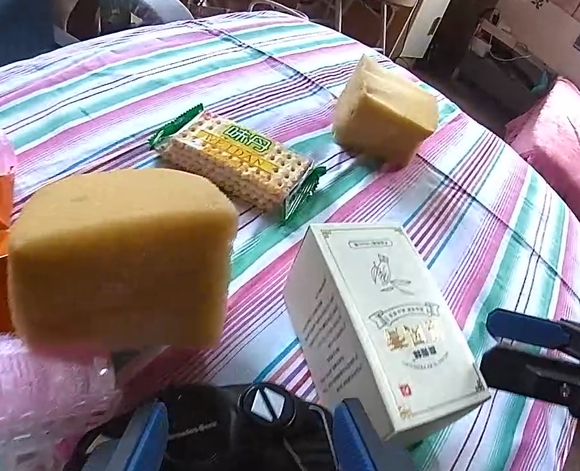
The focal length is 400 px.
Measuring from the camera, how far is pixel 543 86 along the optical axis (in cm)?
183.1

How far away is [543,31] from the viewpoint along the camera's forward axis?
1812 mm

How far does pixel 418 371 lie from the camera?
134mm

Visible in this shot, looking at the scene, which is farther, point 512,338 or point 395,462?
point 512,338

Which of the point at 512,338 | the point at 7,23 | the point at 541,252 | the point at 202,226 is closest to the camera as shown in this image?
the point at 202,226

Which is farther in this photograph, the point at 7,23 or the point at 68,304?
the point at 7,23

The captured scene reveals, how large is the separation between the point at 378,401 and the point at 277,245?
115 millimetres

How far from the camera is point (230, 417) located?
0.421 feet

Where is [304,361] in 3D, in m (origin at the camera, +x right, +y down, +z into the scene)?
(0.007, 0.058, 0.179)

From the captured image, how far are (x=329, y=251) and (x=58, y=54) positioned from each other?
33.5 cm

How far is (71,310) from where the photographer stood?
103 mm

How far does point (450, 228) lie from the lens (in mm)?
286

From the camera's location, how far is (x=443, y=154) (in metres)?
0.365

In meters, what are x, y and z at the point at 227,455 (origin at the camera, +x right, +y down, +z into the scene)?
(-0.020, 0.074, 0.120)

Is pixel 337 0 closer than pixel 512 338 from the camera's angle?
No

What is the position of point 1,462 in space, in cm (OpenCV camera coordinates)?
(-10.2, 7.7, 9.8)

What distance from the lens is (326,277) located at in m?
0.159

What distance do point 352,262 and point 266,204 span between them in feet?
0.289

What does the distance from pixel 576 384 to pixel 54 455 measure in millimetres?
198

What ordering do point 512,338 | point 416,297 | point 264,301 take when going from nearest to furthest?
point 416,297
point 264,301
point 512,338

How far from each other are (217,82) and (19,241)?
0.918 ft

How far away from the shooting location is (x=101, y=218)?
0.103 metres

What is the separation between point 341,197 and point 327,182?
0.045 feet
